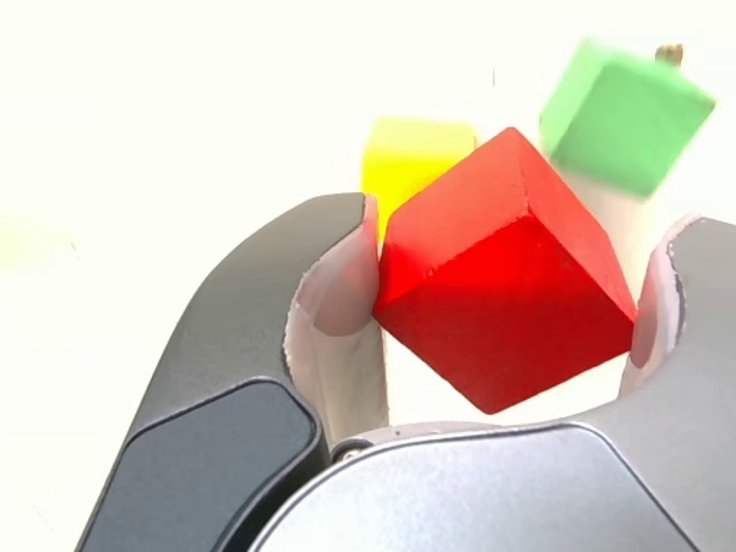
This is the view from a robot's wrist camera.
> Which of the spot at pixel (41, 75) and the spot at pixel (159, 536) is the camera farther from? Tell me briefly.
It's the spot at pixel (41, 75).
> Using depth, how far is the spot at pixel (467, 26) from the spot at pixel (182, 83)? Tell me briefly.
I get 12.1 centimetres.
> I need to know: is the spot at pixel (317, 72) over 30 centimetres from the camera? Answer yes or no.
no
